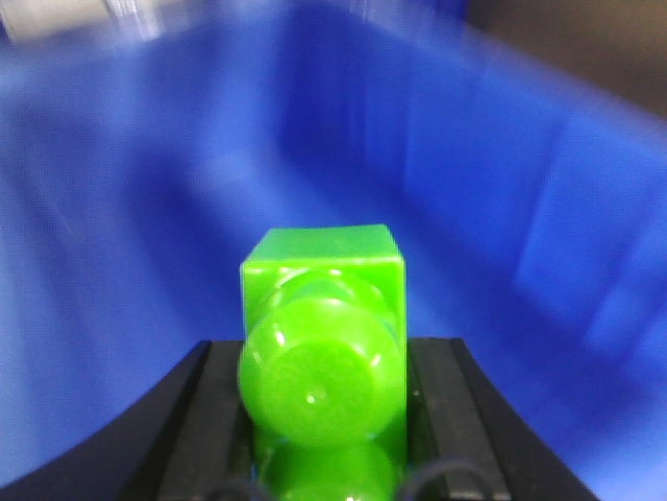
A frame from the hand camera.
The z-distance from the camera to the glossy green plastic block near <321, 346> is 8.5 cm.
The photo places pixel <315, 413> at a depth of 8.7 cm.
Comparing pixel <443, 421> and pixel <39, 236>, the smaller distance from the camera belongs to pixel <443, 421>.
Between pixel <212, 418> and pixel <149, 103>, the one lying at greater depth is pixel <149, 103>.
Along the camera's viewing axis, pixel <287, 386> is 8.6 cm out.
